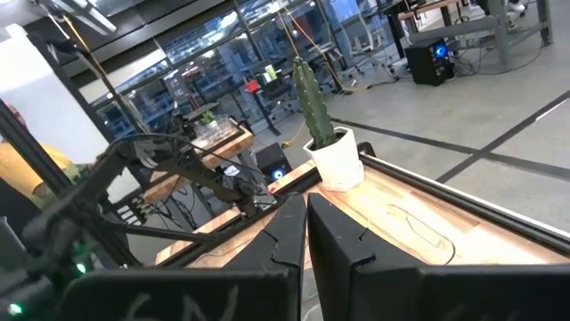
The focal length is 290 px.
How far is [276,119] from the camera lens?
4905 millimetres

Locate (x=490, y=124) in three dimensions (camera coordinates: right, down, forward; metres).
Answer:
(1.603, -0.256, 2.226)

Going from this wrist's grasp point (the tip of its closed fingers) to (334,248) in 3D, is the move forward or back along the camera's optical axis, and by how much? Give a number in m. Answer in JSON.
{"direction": "back", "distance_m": 0.038}

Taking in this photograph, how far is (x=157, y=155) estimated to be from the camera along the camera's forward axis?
62.5 centimetres

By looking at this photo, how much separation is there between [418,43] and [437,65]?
400 mm

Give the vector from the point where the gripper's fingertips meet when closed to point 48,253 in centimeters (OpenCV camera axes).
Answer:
(-36.5, 12.6, 32.3)

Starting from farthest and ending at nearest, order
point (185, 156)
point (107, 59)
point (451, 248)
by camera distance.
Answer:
point (107, 59) > point (185, 156) > point (451, 248)

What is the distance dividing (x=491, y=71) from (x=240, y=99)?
3.344 m

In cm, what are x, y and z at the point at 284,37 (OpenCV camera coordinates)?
(1.7, -203.2, 488.9)

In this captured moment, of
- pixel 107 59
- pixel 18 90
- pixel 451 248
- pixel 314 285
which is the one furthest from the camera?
pixel 107 59

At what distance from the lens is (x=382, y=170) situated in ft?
2.621

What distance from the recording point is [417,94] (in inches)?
132.43

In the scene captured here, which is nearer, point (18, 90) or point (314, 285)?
point (314, 285)

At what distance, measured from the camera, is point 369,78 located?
469.5cm

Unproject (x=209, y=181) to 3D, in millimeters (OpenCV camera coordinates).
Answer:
(-194, 63, 764)

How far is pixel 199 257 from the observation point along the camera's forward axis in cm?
85.3

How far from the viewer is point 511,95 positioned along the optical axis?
2438 mm

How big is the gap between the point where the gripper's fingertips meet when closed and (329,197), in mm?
714

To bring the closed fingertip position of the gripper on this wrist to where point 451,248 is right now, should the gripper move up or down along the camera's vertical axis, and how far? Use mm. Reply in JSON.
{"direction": "down", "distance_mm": 139}

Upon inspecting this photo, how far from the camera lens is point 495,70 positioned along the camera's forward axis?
2950mm

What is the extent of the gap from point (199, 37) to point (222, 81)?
0.765m

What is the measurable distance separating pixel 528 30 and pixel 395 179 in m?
3.375

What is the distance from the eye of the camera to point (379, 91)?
4.044 meters

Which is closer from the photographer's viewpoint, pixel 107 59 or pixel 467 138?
pixel 467 138

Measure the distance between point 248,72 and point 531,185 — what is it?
13.382 feet

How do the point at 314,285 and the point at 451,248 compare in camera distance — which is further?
the point at 314,285

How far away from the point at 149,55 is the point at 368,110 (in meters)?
3.496
